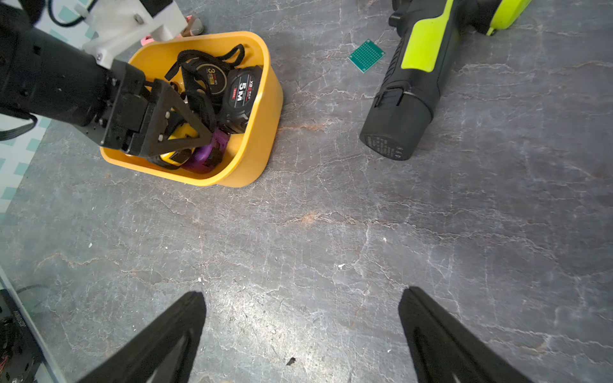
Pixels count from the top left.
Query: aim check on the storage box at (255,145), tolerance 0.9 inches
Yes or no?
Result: No
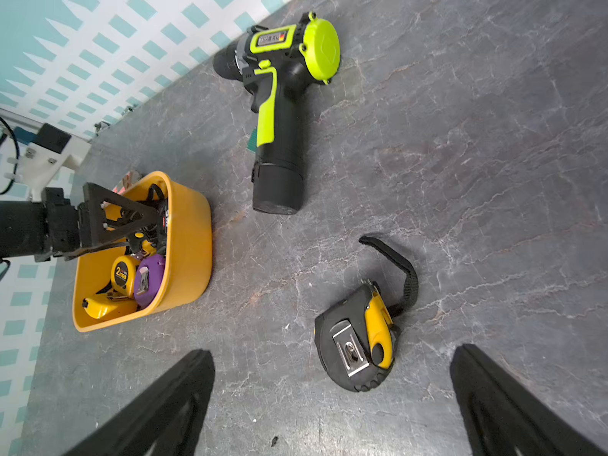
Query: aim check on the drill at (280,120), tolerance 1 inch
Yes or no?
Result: No
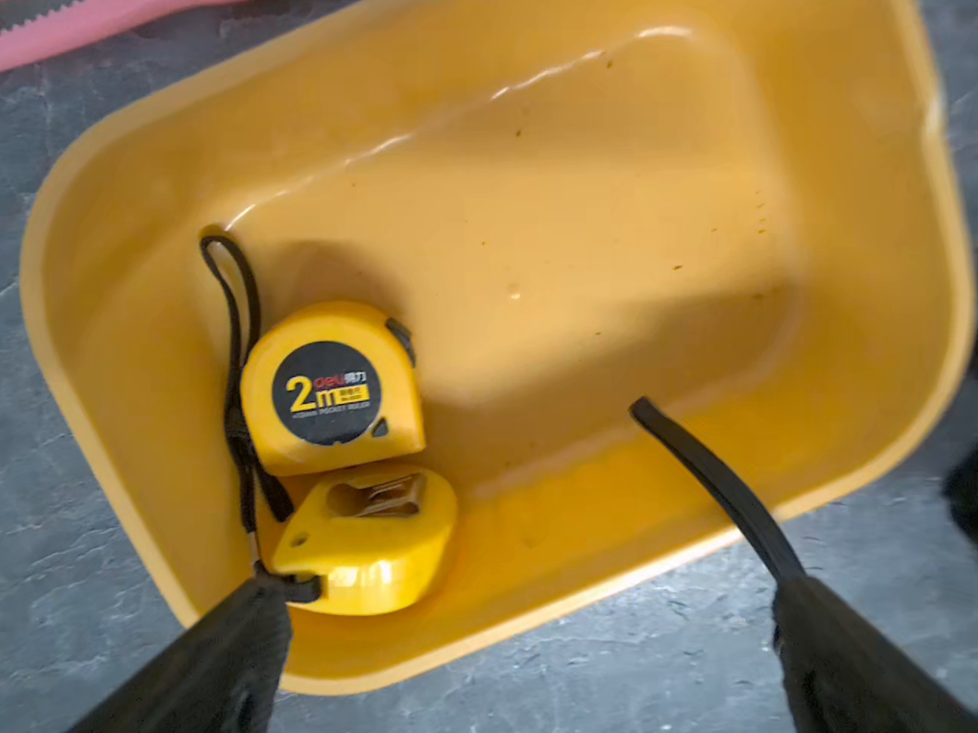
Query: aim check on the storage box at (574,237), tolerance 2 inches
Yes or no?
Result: Yes
